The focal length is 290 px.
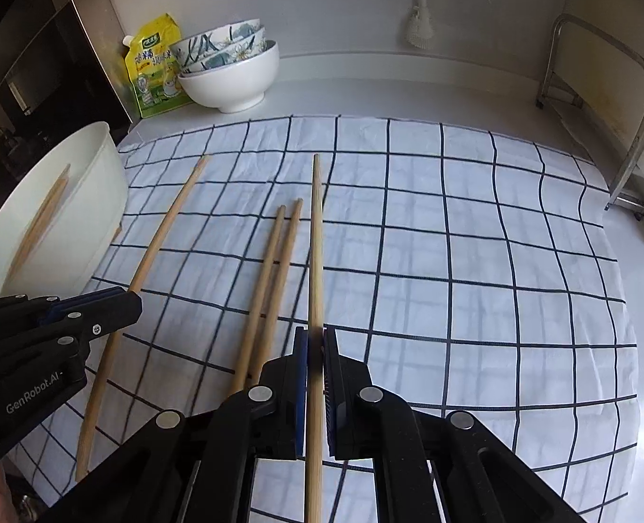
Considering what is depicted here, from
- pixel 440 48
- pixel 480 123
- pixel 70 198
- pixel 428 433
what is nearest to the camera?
pixel 428 433

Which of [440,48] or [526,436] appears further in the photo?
[440,48]

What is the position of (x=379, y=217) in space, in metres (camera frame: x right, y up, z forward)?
(0.042, 0.032, 0.207)

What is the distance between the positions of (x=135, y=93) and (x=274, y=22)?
278 mm

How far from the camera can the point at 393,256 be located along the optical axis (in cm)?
18.8

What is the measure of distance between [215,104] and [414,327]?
1.118ft

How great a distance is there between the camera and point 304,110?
31.8 cm

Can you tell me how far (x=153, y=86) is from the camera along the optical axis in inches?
14.47

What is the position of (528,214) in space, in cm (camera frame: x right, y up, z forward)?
(16.9, 4.0, 19.3)

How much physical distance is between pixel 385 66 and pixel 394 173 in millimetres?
230

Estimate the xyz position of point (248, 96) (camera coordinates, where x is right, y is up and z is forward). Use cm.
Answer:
(-9.0, 20.5, 31.2)

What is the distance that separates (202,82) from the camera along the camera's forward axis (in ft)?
0.892

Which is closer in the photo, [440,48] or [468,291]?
[468,291]

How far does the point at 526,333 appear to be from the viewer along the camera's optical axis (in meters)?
0.144

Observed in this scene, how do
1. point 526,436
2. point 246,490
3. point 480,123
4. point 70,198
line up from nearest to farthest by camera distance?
point 246,490 < point 526,436 < point 70,198 < point 480,123

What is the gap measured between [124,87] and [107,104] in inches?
1.70

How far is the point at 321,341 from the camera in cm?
12.1

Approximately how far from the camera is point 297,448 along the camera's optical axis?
6.5 cm

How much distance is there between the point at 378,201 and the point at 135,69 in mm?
483

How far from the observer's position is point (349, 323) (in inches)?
6.57

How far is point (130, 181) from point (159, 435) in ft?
1.076

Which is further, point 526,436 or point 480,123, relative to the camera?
point 480,123

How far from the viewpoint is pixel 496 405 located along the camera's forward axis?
0.126m
